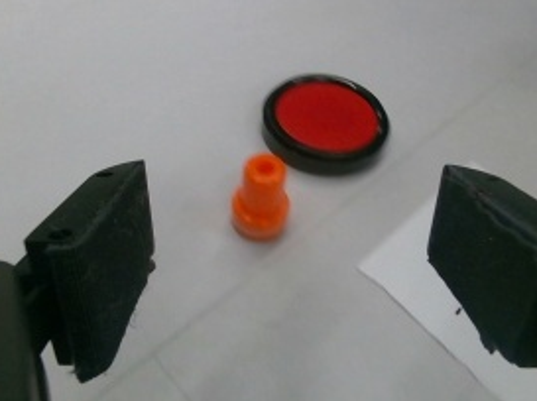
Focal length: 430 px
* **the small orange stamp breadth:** 24 mm.
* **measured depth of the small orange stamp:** 181 mm.
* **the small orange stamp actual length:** 38 mm.
